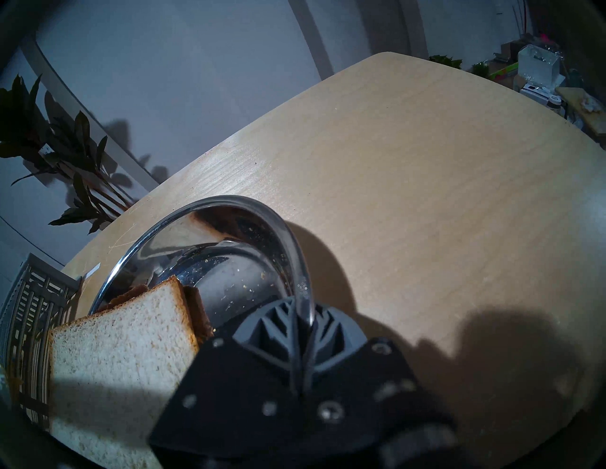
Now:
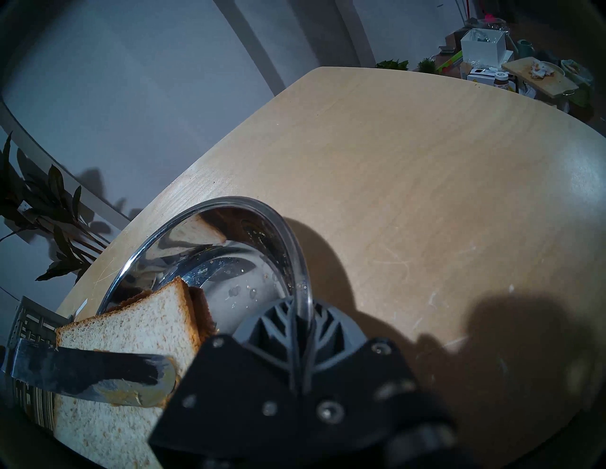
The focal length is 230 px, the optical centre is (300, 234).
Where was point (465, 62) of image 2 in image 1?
[519, 75]
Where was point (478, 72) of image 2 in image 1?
[532, 89]
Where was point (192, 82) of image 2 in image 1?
[234, 45]
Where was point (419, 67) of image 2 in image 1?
[472, 69]
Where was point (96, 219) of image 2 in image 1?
[118, 170]
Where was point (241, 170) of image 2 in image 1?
[288, 155]
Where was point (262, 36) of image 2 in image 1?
[314, 8]
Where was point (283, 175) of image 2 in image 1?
[341, 172]
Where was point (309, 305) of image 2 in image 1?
on the gripper
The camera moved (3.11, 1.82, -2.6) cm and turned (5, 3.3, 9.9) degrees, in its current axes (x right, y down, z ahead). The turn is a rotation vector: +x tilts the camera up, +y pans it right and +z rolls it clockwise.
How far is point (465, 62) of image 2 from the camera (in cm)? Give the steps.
Match in image 1: (519, 75)
Lens distortion: too large to triangulate
Estimated depth ≈ 106.4 cm
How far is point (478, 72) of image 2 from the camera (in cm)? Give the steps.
Match in image 1: (532, 89)
Lens distortion: too large to triangulate
Estimated depth ≈ 98.1 cm
